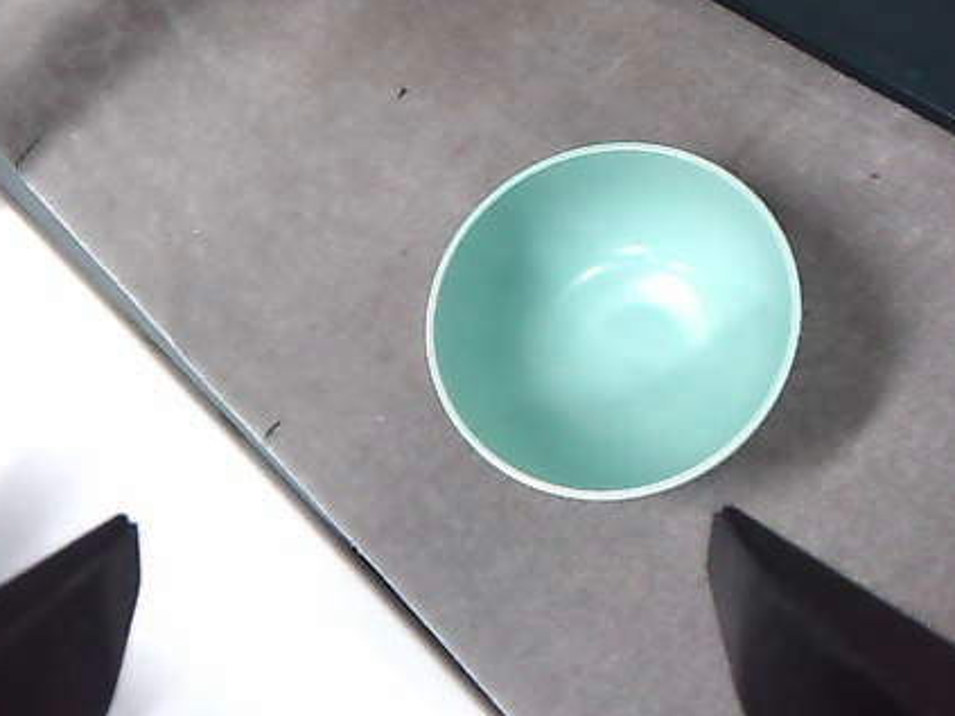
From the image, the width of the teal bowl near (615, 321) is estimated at 4.7 inches.
